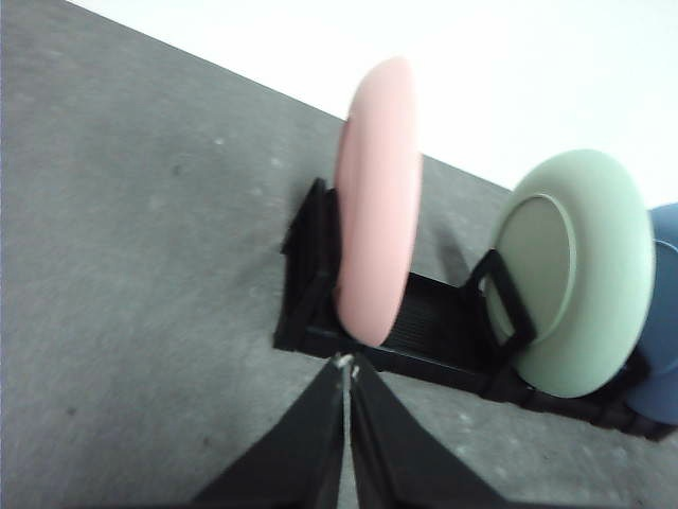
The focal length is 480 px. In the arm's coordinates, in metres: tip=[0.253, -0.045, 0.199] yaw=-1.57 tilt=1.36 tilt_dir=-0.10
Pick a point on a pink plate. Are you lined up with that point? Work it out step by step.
Pink plate: at (376, 203)
Spot straight below the gripper: below the image
Gap right in the image ≈ 0.027 m
Gap up in the image ≈ 0.148 m
Image right, in the arm's axes = (cos(yaw), sin(yaw)) = (cos(-1.57), sin(-1.57)) = (0.001, -1.000)
Image up, in the arm's axes = (-sin(yaw), cos(yaw)) = (1.000, 0.001)
Move = gap right * image right + gap up * image up = 0.027 * (0.001, -1.000) + 0.148 * (1.000, 0.001) = (0.148, -0.027) m
Target = tip + move = (0.253, -0.045) + (0.148, -0.027) = (0.401, -0.072) m
Length of the move = sqrt(0.148^2 + (-0.027)^2) = 0.150 m
Lined up (within 0.02 m)? 0.150 >= 0.02, so no
